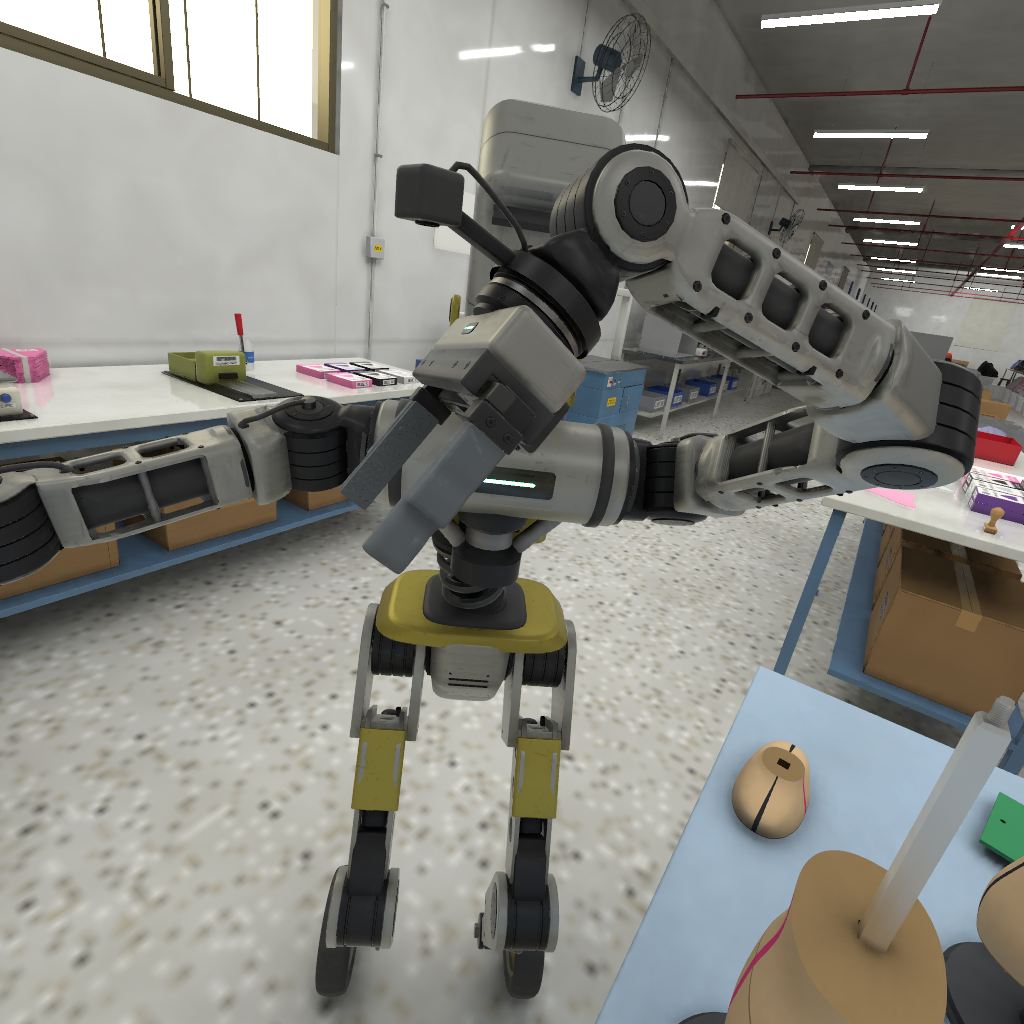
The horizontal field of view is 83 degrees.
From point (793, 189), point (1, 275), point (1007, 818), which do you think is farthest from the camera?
point (793, 189)

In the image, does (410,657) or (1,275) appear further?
(1,275)

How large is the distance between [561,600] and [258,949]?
171.8 centimetres

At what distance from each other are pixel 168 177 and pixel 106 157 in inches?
8.13

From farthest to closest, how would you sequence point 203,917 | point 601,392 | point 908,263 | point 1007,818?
1. point 908,263
2. point 601,392
3. point 203,917
4. point 1007,818

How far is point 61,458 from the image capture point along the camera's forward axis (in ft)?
6.688

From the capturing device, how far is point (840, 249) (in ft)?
54.844

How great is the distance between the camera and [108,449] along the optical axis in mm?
2272

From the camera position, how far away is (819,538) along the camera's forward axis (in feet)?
12.724

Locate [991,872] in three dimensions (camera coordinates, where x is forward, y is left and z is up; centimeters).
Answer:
(72.5, -60.5, -45.5)

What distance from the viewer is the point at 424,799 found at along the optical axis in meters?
1.555

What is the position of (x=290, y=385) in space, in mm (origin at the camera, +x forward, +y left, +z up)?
(2278, 879, 502)

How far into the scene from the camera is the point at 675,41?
496.3 cm

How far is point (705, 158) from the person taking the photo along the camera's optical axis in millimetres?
6320

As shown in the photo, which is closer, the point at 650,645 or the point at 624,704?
the point at 624,704

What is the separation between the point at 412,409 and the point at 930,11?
538.1 cm

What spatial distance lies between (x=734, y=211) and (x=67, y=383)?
807.2cm

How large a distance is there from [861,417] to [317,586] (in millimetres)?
2374

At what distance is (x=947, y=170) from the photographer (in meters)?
9.324

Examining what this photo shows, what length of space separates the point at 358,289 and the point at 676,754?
2645mm

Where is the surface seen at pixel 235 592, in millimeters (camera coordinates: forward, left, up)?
(2342, 1128, -328)

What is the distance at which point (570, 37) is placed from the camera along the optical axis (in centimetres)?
379.8

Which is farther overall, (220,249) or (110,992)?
(220,249)
